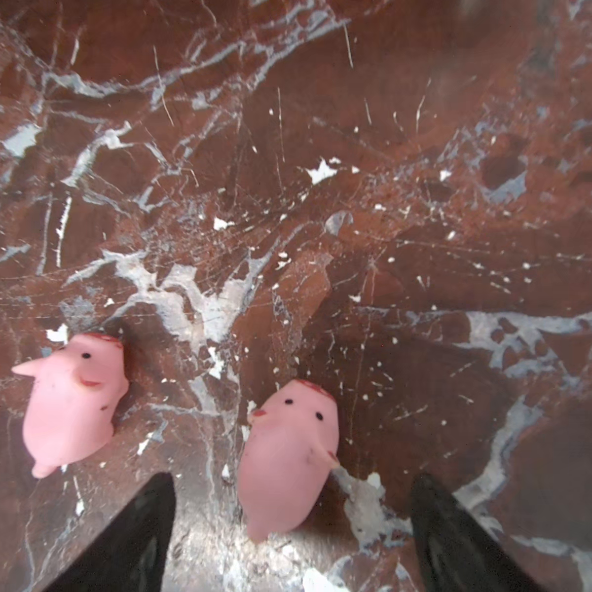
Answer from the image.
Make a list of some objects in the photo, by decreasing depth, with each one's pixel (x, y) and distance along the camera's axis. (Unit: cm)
pink pig toy: [77, 390], 12.2 cm
pink pig toy: [288, 456], 10.9 cm

